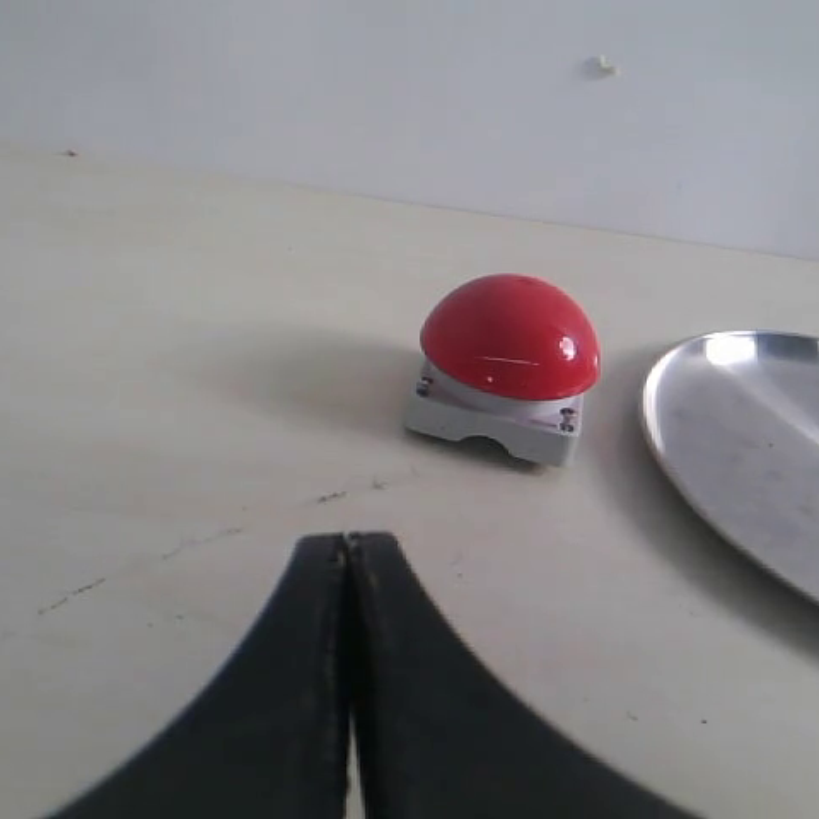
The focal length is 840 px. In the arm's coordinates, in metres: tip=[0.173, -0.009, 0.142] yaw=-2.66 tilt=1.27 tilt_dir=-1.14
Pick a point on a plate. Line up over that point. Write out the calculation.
Plate: at (784, 461)
Going straight down, the gripper lands: below the picture
Gap right in the picture ≈ 0.272 m
Gap up in the picture ≈ 0.254 m
Picture right, in the arm's axes = (cos(yaw), sin(yaw)) = (cos(-2.66), sin(-2.66)) = (-0.886, -0.463)
Picture up, in the arm's axes = (-sin(yaw), cos(yaw)) = (0.463, -0.886)
Move = gap right × picture right + gap up × picture up = 0.272 × (-0.886, -0.463) + 0.254 × (0.463, -0.886) = (-0.123, -0.351) m
Goal = tip + move = (0.173, -0.009) + (-0.123, -0.351) = (0.050, -0.360) m
Length of the move = √((-0.123)² + (-0.351)²) = 0.372 m
Lined up before the move (within 0.02 m)? 0.372 ≥ 0.02, so no
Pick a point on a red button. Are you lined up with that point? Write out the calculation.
Red button: at (507, 335)
Going straight down, the gripper lands: below the picture
Gap right in the picture ≈ 0.105 m
Gap up in the picture ≈ 0.259 m
Picture right, in the arm's axes = (cos(yaw), sin(yaw)) = (cos(-2.66), sin(-2.66)) = (-0.886, -0.463)
Picture up, in the arm's axes = (-sin(yaw), cos(yaw)) = (0.463, -0.886)
Move = gap right × picture right + gap up × picture up = 0.105 × (-0.886, -0.463) + 0.259 × (0.463, -0.886) = (0.027, -0.278) m
Goal = tip + move = (0.173, -0.009) + (0.027, -0.278) = (0.200, -0.287) m
Length of the move = √(0.027² + (-0.278)²) = 0.279 m
Lined up (within 0.02 m)? 0.279 ≥ 0.02, so no
